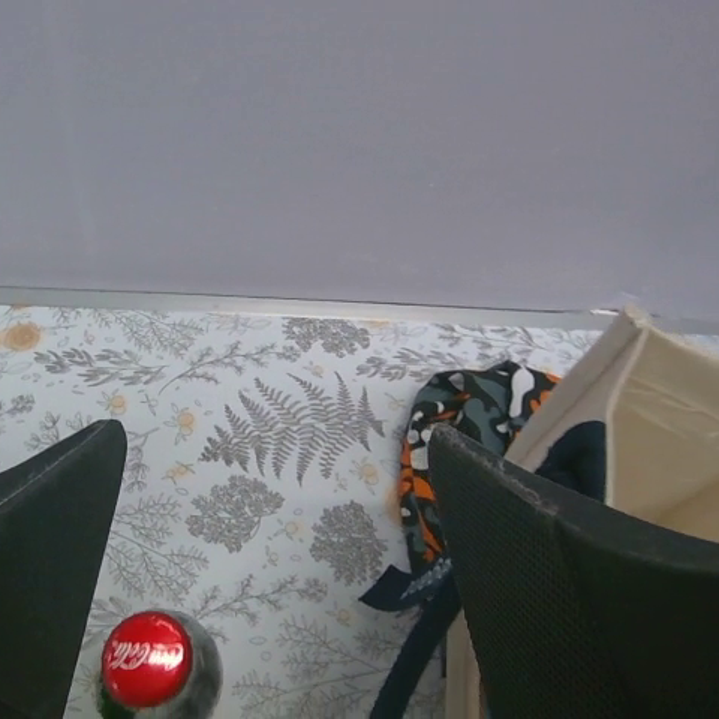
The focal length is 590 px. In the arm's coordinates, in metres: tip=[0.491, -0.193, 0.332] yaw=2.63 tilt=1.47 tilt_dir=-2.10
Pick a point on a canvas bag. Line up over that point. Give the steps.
Canvas bag: pixel (683, 412)
Spot straight below the gripper: (204, 634)
Offset right in the image ≈ 0.195 m
Offset up in the image ≈ 0.059 m
Image right, in the arm's axes = (cos(yaw), sin(yaw)) = (cos(2.63), sin(2.63)) = (-0.872, 0.490)
Image up, in the arm's axes = (-sin(yaw), cos(yaw)) = (-0.490, -0.872)
Move = offset right * image right + offset up * image up = 0.195 * (-0.872, 0.490) + 0.059 * (-0.490, -0.872) = (-0.199, 0.044) m
New position = tip + move = (0.491, -0.193) + (-0.199, 0.044) = (0.292, -0.149) m
Length of the move = sqrt((-0.199)^2 + 0.044^2) = 0.204 m
Lined up before the move (within 0.02 m)? 0.204 >= 0.02, so no
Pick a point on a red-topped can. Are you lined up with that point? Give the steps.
Red-topped can: pixel (161, 670)
Spot straight below the gripper: (204, 634)
Offset right in the image ≈ -0.022 m
Offset up in the image ≈ -0.048 m
Image right, in the arm's axes = (cos(yaw), sin(yaw)) = (cos(2.63), sin(2.63)) = (-0.872, 0.490)
Image up, in the arm's axes = (-sin(yaw), cos(yaw)) = (-0.490, -0.872)
Move = offset right * image right + offset up * image up = -0.022 * (-0.872, 0.490) + (-0.048) * (-0.490, -0.872) = (0.043, 0.031) m
New position = tip + move = (0.491, -0.193) + (0.043, 0.031) = (0.534, -0.162) m
Length of the move = sqrt(0.043^2 + 0.031^2) = 0.053 m
Lined up (within 0.02 m)? 0.053 >= 0.02, so no
